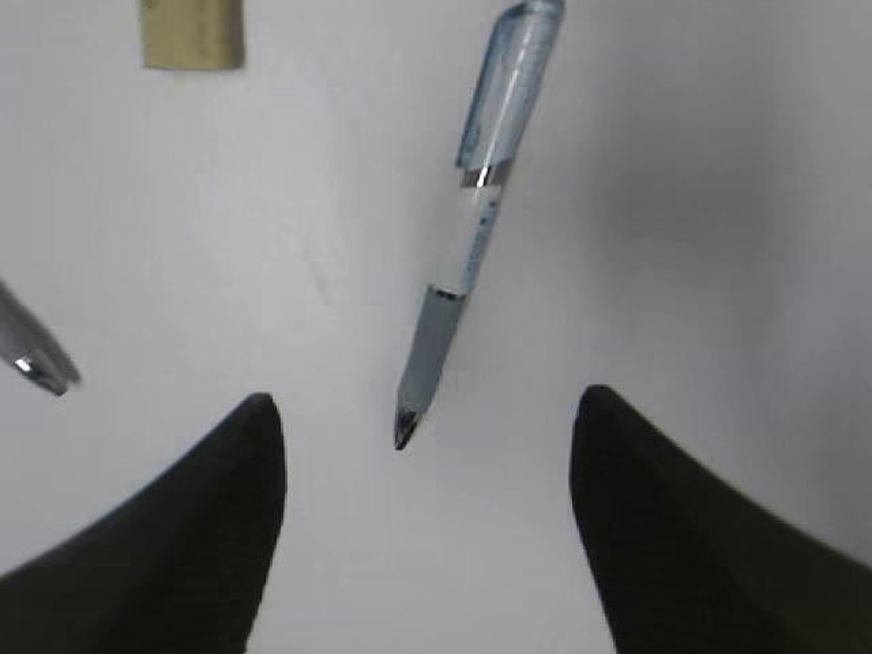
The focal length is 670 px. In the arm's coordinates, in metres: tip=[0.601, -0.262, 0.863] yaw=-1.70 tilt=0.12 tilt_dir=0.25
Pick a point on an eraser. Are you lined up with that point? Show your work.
Eraser: at (188, 34)
Going straight down, the gripper lands at: (438, 307)
Gap right in the image ~ -0.063 m
Gap up in the image ~ 0.073 m
Image right, in the arm's axes = (cos(yaw), sin(yaw)) = (cos(-1.70), sin(-1.70)) = (-0.129, -0.992)
Image up, in the arm's axes = (-sin(yaw), cos(yaw)) = (0.992, -0.129)
Move = gap right * image right + gap up * image up = -0.063 * (-0.129, -0.992) + 0.073 * (0.992, -0.129) = (0.081, 0.053) m
Goal = tip + move = (0.601, -0.262) + (0.081, 0.053) = (0.682, -0.209) m
Length of the move = sqrt(0.081**2 + 0.053**2) = 0.097 m
Lined up (within 0.02 m)? 0.097 >= 0.02, so no
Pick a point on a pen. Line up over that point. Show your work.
Pen: at (525, 30)
Going straight down, the gripper lands at: (438, 307)
Gap right in the image ~ 0.022 m
Gap up in the image ~ 0.074 m
Image right, in the arm's axes = (cos(yaw), sin(yaw)) = (cos(-1.70), sin(-1.70)) = (-0.129, -0.992)
Image up, in the arm's axes = (-sin(yaw), cos(yaw)) = (0.992, -0.129)
Move = gap right * image right + gap up * image up = 0.022 * (-0.129, -0.992) + 0.074 * (0.992, -0.129) = (0.071, -0.031) m
Goal = tip + move = (0.601, -0.262) + (0.071, -0.031) = (0.672, -0.293) m
Length of the move = sqrt(0.071**2 + (-0.031)**2) = 0.077 m
Lined up to begin with (within 0.02 m)? 0.077 >= 0.02, so no
